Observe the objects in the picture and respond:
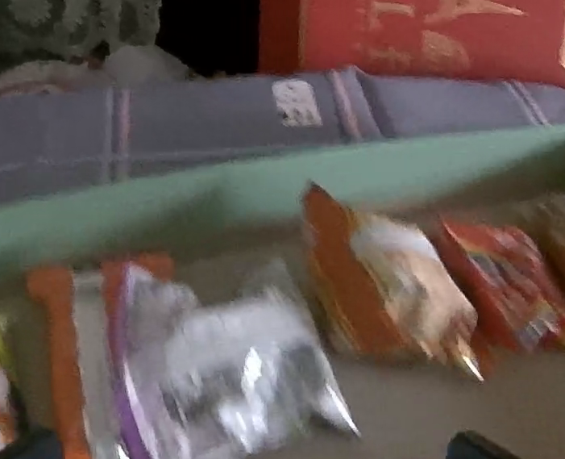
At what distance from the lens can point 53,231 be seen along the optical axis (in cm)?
26.3

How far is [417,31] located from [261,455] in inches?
16.26

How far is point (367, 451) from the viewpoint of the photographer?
239mm

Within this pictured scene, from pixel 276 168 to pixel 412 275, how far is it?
8.7 centimetres

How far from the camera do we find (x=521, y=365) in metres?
0.273

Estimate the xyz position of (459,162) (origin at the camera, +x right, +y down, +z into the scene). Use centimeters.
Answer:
(9.6, -3.7, 31.6)

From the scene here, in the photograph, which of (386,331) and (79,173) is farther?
(79,173)

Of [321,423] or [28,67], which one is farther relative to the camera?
[28,67]

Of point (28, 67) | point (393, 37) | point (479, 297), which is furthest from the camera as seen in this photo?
point (28, 67)

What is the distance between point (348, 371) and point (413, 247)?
67 mm

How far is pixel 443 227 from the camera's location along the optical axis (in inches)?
11.71

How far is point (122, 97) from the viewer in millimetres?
410

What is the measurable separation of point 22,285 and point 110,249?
47mm

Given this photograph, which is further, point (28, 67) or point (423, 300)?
point (28, 67)

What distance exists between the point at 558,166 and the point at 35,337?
308mm

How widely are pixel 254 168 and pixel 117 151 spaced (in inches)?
5.17

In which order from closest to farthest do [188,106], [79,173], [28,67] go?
[79,173] < [188,106] < [28,67]

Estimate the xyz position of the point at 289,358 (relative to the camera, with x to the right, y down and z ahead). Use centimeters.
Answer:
(0.3, 5.0, 23.1)

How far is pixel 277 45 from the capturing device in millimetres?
535

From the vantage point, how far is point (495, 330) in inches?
10.35

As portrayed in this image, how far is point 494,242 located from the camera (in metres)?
0.296

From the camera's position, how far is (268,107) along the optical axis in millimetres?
410

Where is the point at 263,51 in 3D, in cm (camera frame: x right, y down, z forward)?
(-1.7, -16.9, 54.9)
